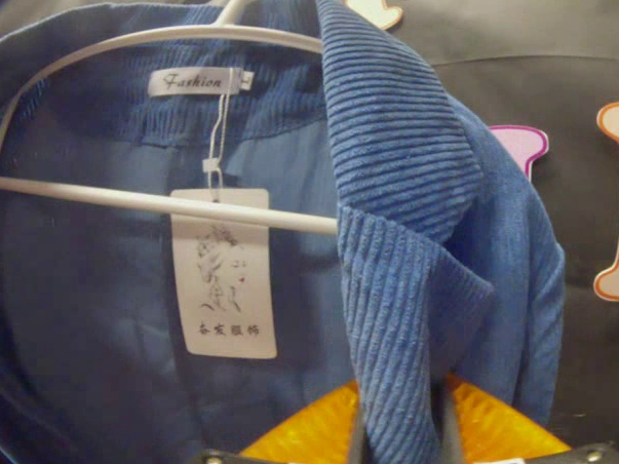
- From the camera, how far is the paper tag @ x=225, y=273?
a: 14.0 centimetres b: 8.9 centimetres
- a
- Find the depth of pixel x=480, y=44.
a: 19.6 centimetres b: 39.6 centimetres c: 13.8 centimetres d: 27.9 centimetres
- b
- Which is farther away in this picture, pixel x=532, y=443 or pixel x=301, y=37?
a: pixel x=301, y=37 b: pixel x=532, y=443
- a
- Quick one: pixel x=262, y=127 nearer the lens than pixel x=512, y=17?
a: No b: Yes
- b
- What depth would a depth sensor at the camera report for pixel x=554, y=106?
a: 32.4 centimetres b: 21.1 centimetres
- a
